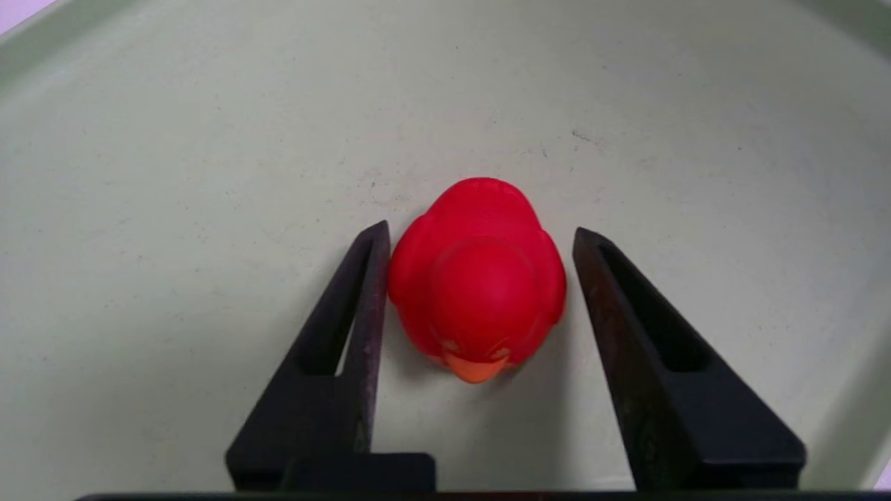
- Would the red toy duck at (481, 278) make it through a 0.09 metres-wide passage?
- yes
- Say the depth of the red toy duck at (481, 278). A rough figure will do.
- 10 centimetres
